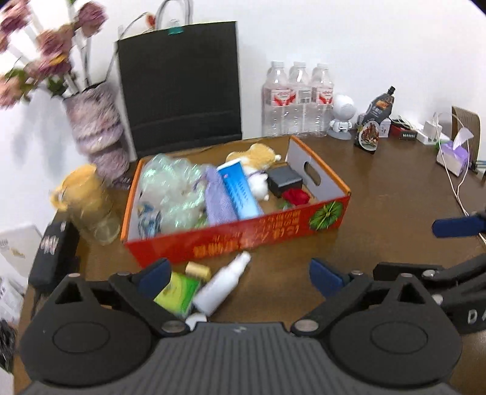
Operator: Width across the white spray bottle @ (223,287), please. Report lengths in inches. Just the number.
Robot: 1.1
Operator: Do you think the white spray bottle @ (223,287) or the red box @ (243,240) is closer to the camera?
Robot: white spray bottle
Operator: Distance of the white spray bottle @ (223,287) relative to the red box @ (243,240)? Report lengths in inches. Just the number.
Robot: 2.9
